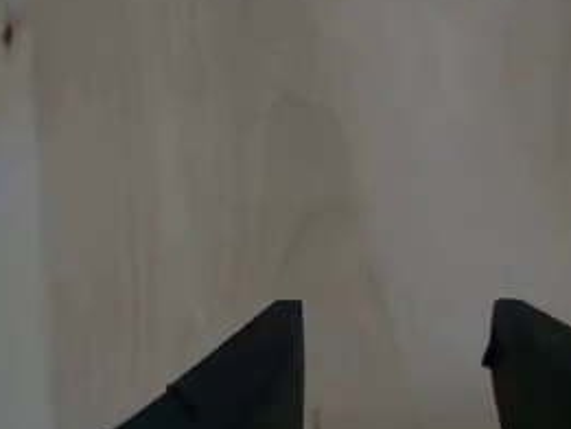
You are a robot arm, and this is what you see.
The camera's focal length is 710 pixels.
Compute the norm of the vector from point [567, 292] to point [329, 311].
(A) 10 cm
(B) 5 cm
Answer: B
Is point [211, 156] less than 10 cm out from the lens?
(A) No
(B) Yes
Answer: A
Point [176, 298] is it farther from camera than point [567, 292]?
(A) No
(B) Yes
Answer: B
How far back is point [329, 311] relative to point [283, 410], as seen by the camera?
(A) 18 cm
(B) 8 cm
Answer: B
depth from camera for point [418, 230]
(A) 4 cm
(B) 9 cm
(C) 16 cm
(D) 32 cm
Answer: C
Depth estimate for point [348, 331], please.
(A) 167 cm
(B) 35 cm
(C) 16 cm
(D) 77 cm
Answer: C
